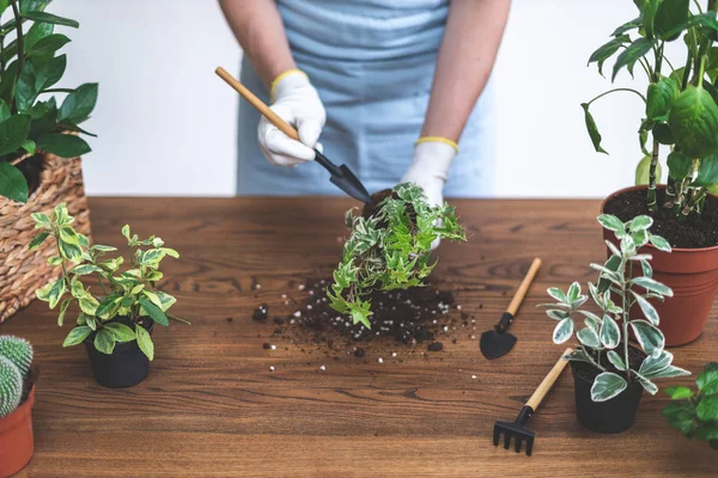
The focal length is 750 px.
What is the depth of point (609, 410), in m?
1.008
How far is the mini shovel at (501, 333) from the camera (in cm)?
121.9
